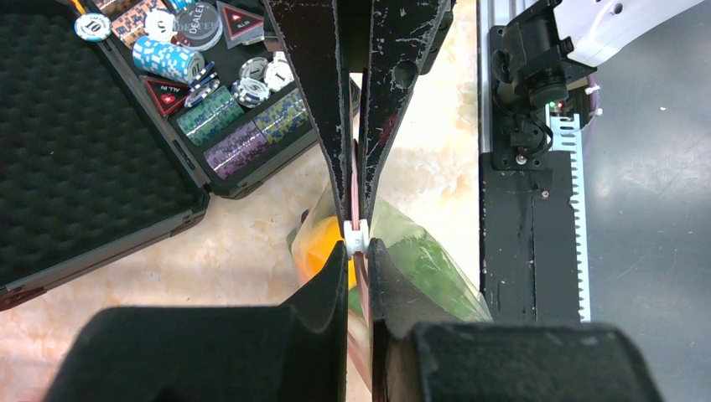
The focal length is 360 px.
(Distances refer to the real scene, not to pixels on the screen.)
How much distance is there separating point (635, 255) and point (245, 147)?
0.489 meters

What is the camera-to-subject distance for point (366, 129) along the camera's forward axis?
0.129 m

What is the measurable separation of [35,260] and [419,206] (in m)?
0.391

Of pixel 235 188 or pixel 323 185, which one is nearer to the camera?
pixel 235 188

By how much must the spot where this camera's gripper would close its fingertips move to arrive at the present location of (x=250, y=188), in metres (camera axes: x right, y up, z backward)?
(-0.134, 0.035, -0.287)

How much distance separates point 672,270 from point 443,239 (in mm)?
284

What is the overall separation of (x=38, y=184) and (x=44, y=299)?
7.47 inches

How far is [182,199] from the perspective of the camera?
409 millimetres

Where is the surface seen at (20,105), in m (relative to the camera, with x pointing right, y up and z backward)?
(-0.355, 0.099, -0.374)

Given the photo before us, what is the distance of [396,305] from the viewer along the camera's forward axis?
0.082 metres

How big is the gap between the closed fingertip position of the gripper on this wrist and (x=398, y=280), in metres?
0.050

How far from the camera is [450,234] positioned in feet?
1.495

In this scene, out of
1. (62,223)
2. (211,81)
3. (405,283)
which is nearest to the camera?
(405,283)

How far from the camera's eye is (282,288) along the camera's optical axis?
44.7 centimetres

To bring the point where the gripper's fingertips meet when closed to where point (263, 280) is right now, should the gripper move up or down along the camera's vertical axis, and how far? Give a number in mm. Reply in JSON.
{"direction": "down", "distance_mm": 79}

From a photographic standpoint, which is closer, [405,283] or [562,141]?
[405,283]

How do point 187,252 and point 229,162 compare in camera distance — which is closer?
point 229,162

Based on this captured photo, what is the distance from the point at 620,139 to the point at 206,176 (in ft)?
1.705

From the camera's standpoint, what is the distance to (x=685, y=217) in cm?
45.0

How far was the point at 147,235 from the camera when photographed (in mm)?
363

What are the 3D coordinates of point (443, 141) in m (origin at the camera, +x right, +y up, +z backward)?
(0.107, 0.077, -0.473)

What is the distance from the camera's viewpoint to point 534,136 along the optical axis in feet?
1.507

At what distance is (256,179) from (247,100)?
91mm

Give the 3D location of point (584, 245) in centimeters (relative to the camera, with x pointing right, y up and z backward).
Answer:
(27.8, -5.6, -44.7)

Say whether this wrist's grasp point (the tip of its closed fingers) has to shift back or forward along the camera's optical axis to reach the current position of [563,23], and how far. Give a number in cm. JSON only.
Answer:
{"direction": "forward", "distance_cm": 17.6}

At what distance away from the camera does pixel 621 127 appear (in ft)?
1.540

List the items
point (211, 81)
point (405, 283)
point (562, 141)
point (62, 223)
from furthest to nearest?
point (562, 141) > point (211, 81) > point (62, 223) > point (405, 283)
